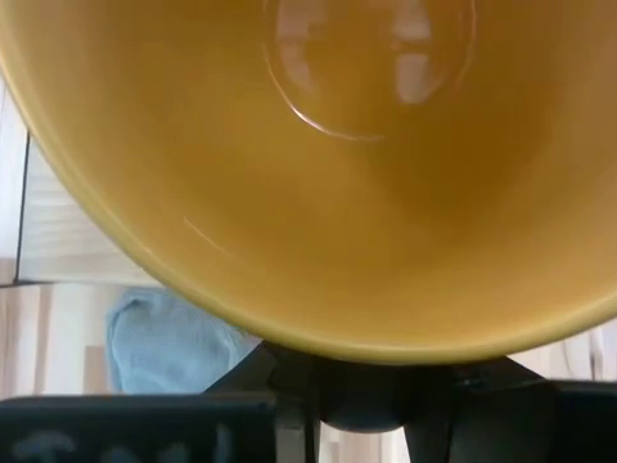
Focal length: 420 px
depth at point x=39, y=349: 36 cm
point x=491, y=67 range from camera: 12 cm
sensor-to-point x=21, y=394 distance: 36 cm
point x=386, y=86 camera distance: 13 cm
